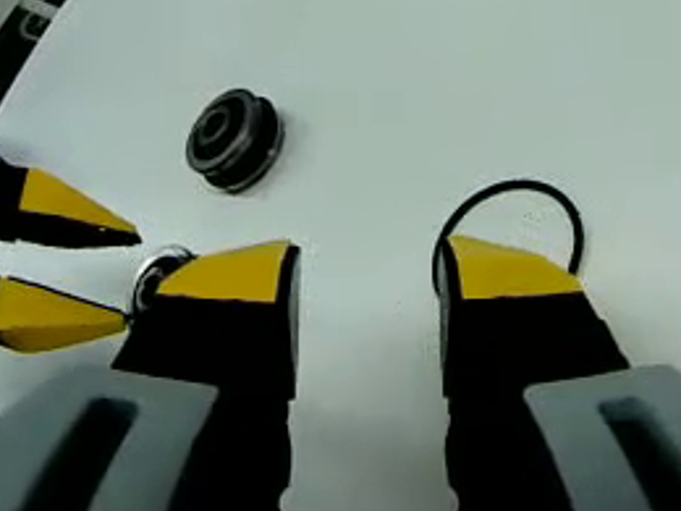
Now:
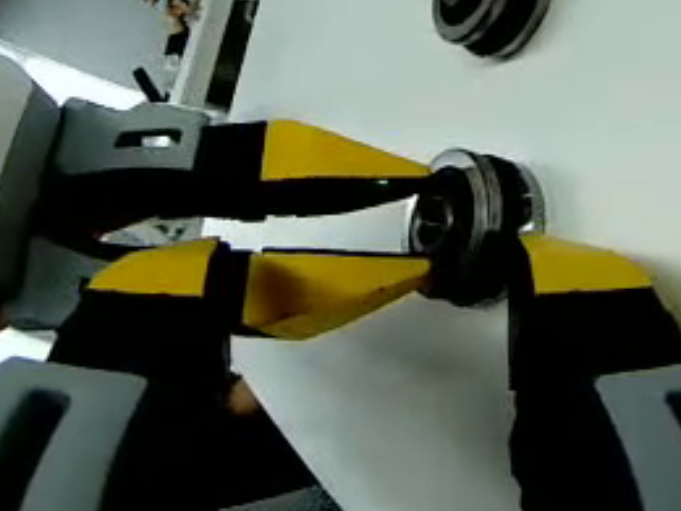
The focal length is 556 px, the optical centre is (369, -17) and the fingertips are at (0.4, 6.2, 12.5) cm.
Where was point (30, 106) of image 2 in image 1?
out of view
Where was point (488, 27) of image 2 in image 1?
[223, 170]
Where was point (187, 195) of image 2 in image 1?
out of view
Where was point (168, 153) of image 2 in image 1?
out of view
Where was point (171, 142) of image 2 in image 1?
out of view
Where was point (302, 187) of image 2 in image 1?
[45, 220]
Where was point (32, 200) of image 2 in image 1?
out of view
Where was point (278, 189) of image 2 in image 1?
[30, 218]
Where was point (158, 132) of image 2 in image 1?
out of view
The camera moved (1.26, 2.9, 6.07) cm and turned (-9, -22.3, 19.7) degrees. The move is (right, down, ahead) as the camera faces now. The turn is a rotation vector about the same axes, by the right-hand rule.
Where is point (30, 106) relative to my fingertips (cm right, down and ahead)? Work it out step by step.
In image 1: out of view, so can't triangulate
Depth by eye ≈ 13.7 cm
Right of the camera ≈ -9.9 cm
Down from the camera ≈ 3.5 cm
From the fingertips = (right, down, depth) - fingertips = (-9.9, 3.5, 13.7) - (0.4, 6.2, 12.5) = (-10.3, -2.7, 1.2) cm
Is that point where the fingertips would close? no
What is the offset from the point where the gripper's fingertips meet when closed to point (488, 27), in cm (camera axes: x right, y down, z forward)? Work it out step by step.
In image 1: (223, 170)
Lens distortion: too large to triangulate
Depth by eye ≈ 15.7 cm
Right of the camera = (x - centre x) * depth / focal length = (488 - 369) * 15.7 / 556 = 3.4 cm
Down from the camera = (y - centre y) * depth / focal length = (27 - (-17)) * 15.7 / 556 = 1.2 cm
From the fingertips = (right, down, depth) - fingertips = (3.4, 1.2, 15.7) - (0.4, 6.2, 12.5) = (3.0, -5.0, 3.2) cm
Is that point where the fingertips would close? no
